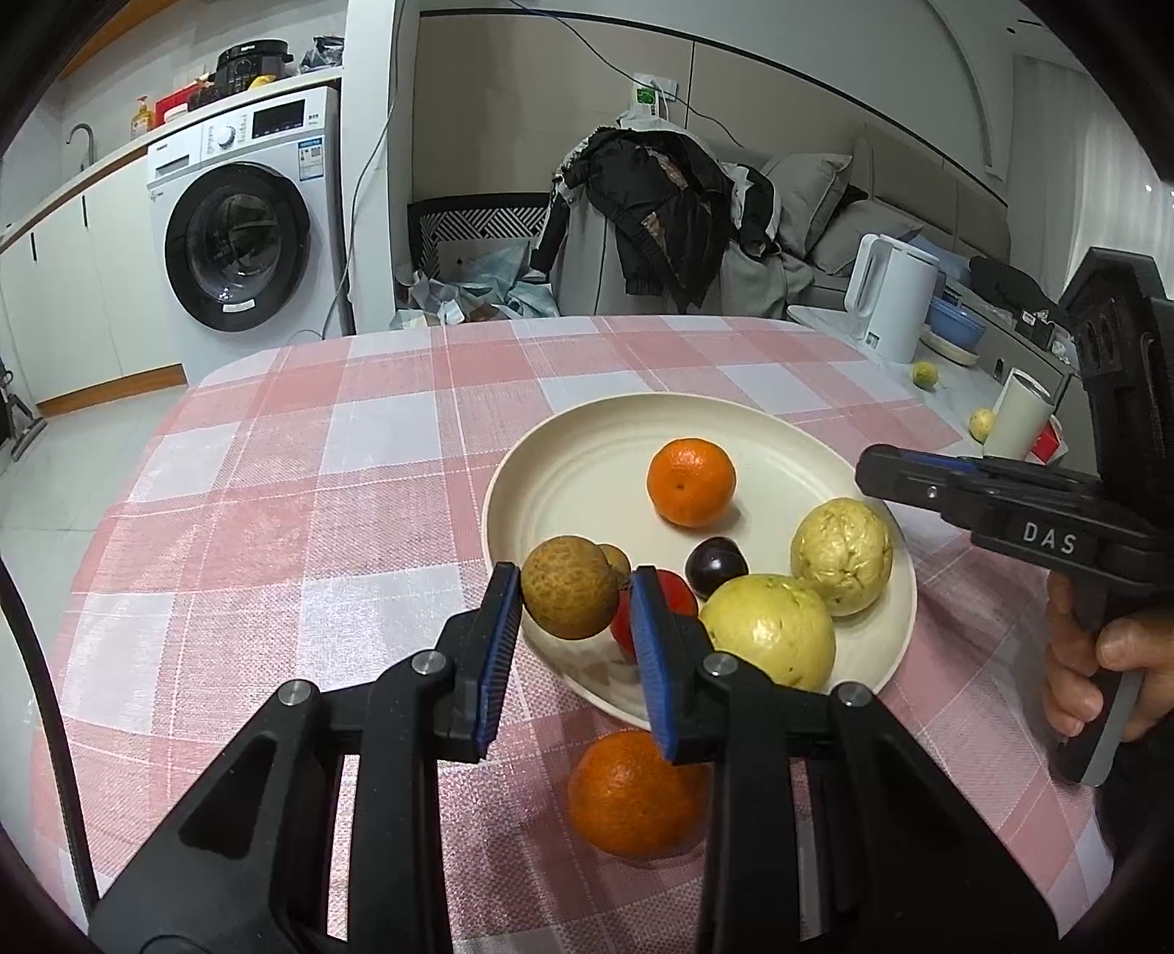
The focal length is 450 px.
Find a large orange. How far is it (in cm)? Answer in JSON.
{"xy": [690, 472], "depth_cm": 19.1}
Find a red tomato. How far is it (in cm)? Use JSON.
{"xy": [687, 597], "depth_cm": 14.7}
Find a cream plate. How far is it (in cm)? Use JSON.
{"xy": [577, 472], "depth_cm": 23.1}
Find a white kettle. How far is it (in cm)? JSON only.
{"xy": [894, 276], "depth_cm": 62.8}
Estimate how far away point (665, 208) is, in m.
0.857
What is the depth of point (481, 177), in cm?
143.6
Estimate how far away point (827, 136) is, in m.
1.493
